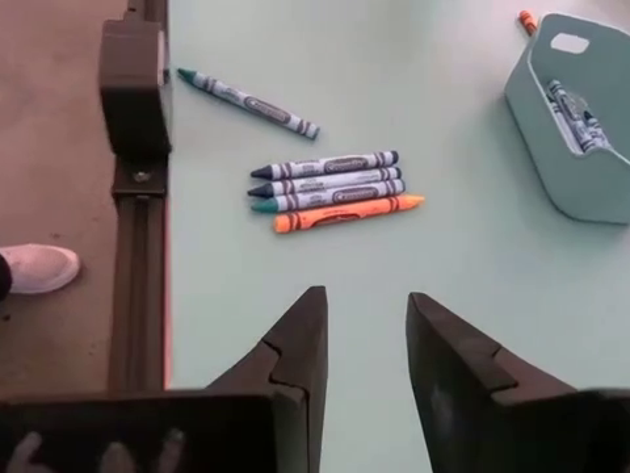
Operator: What's the spatial distance between the spot at pixel (45, 121) and the spot at pixel (302, 351)? I need it in m. Number only.
Robot: 1.407
Operator: How much farther away does the spot at pixel (575, 209) sit than the spot at pixel (332, 291)? I need it in m. Number only.
Robot: 0.062
Operator: From the camera's point of view, how much farther is the spot at pixel (494, 305) than the spot at pixel (302, 351)? I need it in m. Number only.
Robot: 0.152
Operator: Is the spot at pixel (45, 121) farther from the camera than the spot at pixel (320, 53)? Answer yes or no.
Robot: yes
Operator: I'm checking: the spot at pixel (303, 402) further than 0.03 m from the camera? Answer yes or no.
Robot: yes
Operator: how far is it the spot at pixel (575, 209) to the spot at pixel (494, 305)
I need it in m. Number only.
Robot: 0.101
Operator: If you measured straight from the spot at pixel (332, 291) to the spot at pixel (320, 53) with a ruler, what would you get? I need it in m. Number only.
Robot: 0.183
